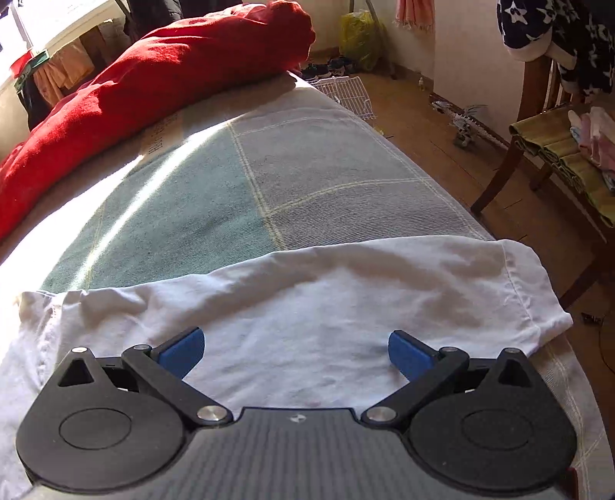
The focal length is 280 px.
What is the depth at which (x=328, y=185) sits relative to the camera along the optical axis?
23.5 cm

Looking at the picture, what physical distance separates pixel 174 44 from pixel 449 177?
3.195 feet

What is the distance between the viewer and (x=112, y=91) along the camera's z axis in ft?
1.129

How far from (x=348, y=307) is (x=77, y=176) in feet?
1.617

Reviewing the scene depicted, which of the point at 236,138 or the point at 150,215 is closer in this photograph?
the point at 150,215

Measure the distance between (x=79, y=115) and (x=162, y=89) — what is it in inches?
6.29

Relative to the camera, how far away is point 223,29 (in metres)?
0.347

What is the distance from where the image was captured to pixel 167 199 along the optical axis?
0.854 feet

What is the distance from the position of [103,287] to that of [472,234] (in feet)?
1.056

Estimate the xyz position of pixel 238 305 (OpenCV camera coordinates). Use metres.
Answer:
(-0.037, 0.026, 0.177)

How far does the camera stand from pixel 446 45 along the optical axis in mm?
884

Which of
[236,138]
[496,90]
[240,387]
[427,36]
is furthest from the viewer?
[427,36]

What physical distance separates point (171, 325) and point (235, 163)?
0.567 feet

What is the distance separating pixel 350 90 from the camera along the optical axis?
774mm

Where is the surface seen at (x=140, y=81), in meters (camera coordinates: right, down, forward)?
(-0.258, -0.299, 0.348)

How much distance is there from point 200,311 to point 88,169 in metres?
0.398

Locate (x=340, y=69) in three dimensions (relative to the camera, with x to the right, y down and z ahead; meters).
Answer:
(0.287, -1.283, 1.570)

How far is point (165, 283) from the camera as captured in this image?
0.197m

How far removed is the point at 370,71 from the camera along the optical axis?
5.194ft

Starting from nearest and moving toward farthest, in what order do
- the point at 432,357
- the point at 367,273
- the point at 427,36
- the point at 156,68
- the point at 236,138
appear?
the point at 432,357 → the point at 367,273 → the point at 236,138 → the point at 156,68 → the point at 427,36

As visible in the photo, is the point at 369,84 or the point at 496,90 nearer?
the point at 496,90

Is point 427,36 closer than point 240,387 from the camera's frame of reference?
No

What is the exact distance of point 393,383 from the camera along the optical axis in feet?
0.445
